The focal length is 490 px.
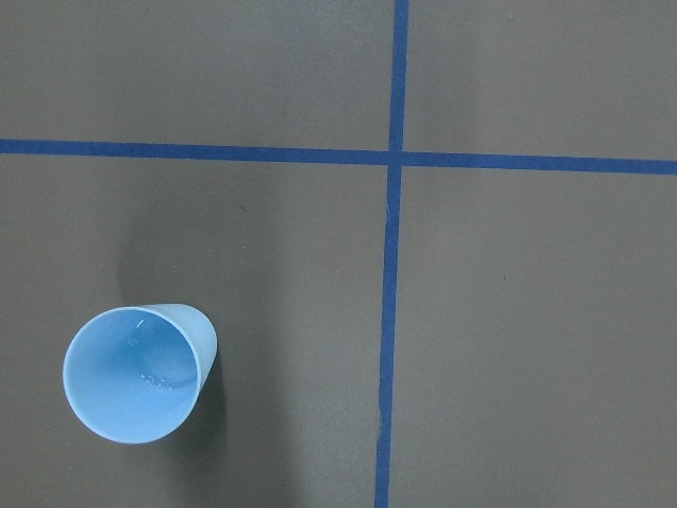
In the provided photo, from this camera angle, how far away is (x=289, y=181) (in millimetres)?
347

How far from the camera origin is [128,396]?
310 millimetres

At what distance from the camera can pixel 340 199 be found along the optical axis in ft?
1.141

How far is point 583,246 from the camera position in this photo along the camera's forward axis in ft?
1.152

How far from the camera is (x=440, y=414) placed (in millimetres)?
356

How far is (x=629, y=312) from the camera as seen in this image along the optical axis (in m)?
0.354

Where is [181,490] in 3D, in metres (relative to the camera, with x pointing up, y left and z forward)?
(-0.175, 0.115, 0.358)

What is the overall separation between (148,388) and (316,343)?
118 millimetres

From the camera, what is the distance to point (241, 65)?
1.122 ft

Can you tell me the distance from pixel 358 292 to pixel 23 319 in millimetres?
241

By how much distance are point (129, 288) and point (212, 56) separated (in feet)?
0.572

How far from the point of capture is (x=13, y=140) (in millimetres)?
344

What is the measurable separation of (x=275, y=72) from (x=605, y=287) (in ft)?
0.925

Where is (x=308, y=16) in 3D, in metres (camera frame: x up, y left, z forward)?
(0.165, 0.021, 0.341)

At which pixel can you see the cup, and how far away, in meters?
(139,373), 0.336 meters
